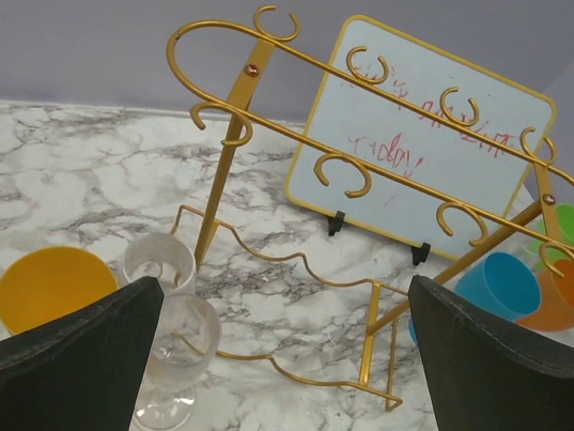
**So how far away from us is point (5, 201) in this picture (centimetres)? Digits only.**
52.6

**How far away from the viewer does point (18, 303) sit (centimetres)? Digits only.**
32.7

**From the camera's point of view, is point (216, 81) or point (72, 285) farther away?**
point (216, 81)

